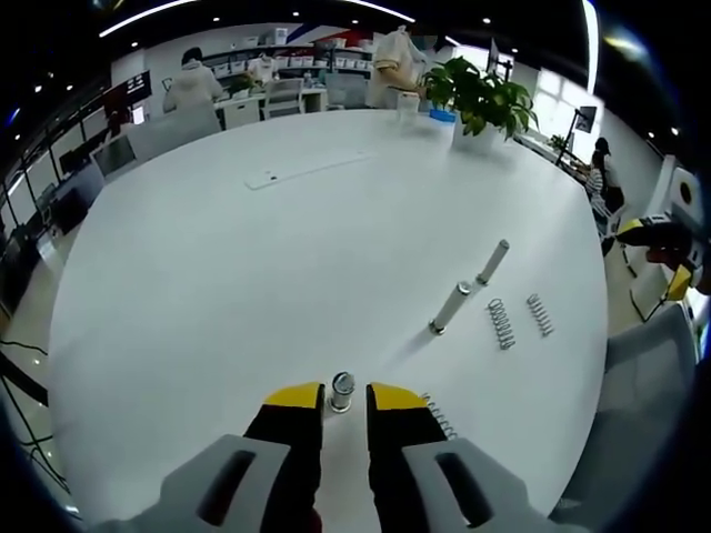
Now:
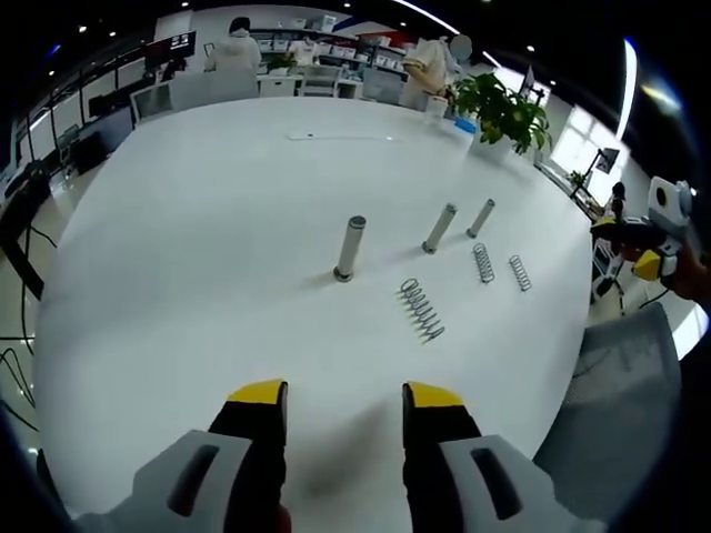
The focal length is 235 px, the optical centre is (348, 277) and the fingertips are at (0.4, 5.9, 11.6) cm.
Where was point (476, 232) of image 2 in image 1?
[487, 278]
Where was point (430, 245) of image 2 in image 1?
[439, 325]
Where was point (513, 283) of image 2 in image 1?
[534, 328]
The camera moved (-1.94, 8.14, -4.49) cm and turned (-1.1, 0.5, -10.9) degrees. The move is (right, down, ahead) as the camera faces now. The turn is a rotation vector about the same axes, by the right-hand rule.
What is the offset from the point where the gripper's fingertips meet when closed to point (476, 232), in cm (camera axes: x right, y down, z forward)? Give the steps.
Match in image 1: (487, 278)
Lens distortion: too large to triangulate
Estimated depth ≈ 27.4 cm
Right of the camera ≈ 16.8 cm
Down from the camera ≈ -5.9 cm
Offset = (right, down, depth) − fingertips = (16.8, -5.9, 27.4) − (0.4, 5.9, 11.6) = (16.4, -11.8, 15.8) cm
Between the fingers? no
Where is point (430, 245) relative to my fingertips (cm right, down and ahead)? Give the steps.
Match in image 1: (439, 325)
Lens distortion: small
With the camera's turn undone = (439, 325) rotated by (1.1, -0.5, 10.9) degrees = (426, 336)
Shift in y = 336 − 245 = 91 px
Pixels from centre = 336 − 277 = 59 px
Depth = (focal length × move down − pixels from centre × move ahead) / shift = (235 × 8.14 − 59 × (-4.49)) / 91 = (1912.9 − (-264.91)) / 91 = 2177.81 / 91 = 23.9 cm
Right of the camera ≈ 8.8 cm
Down from the camera ≈ -3.4 cm
Offset = (right, down, depth) − fingertips = (8.8, -3.4, 23.9) − (0.4, 5.9, 11.6) = (8.4, -9.3, 12.3) cm
Between the fingers? no
